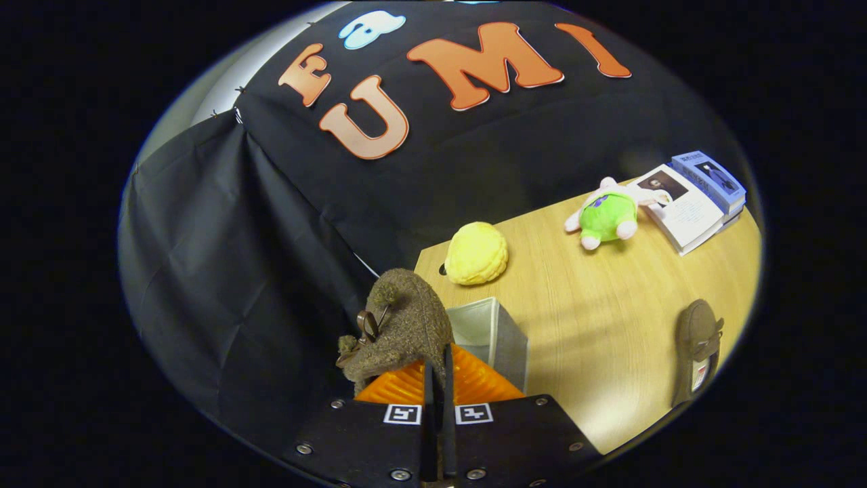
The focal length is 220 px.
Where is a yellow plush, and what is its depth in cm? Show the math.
Pixel: (477, 255)
Endpoints: (447, 253), (507, 253)
Size in the image = 507 - 447 = 60 px
True size ≈ 13.7 cm
Distance from the camera = focal length × true size / size in the image = 220 × 13.7 / 60 = 50.2 cm
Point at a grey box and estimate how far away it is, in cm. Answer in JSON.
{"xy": [483, 324], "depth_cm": 28.6}
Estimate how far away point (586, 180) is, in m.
0.546
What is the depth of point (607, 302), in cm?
30.6
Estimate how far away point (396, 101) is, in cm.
49.9
